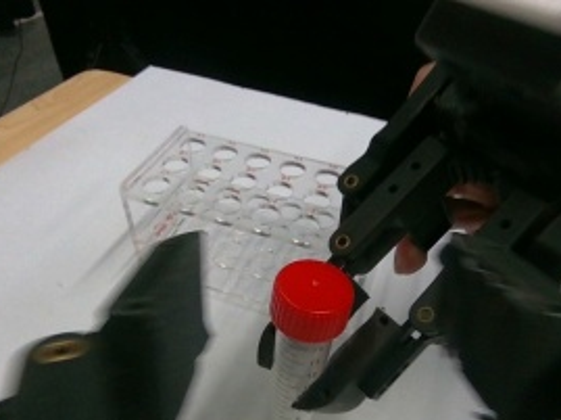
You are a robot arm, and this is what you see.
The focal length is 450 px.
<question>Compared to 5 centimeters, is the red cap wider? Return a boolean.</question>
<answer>False</answer>
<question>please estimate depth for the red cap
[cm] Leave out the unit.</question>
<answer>11.8</answer>
